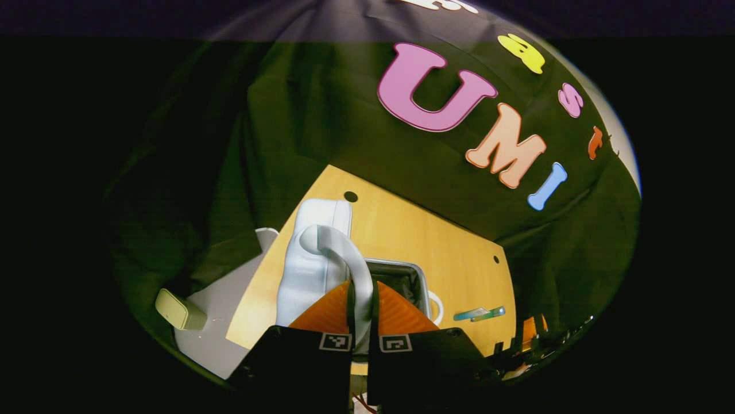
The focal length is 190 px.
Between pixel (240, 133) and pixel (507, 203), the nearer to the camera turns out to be pixel (240, 133).
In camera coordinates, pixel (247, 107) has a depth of forty-seven centimetres.
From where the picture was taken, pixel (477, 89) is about thirty-two centimetres away.
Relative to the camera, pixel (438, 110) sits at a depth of forty-one centimetres.
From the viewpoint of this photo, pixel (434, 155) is fifty-five centimetres away.
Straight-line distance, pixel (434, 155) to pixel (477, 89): twenty-nine centimetres.
